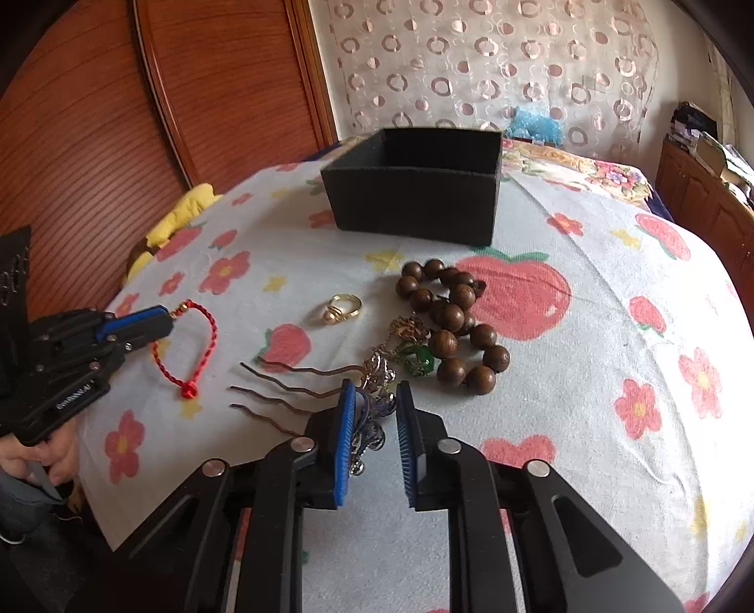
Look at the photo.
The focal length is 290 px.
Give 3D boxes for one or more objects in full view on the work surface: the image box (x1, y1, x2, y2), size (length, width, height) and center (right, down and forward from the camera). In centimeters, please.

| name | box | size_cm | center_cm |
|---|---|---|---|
| brown wooden bead bracelet | [396, 259, 510, 395] | [8.7, 4.1, 2.3] | [3.9, 0.4, 14.6] |

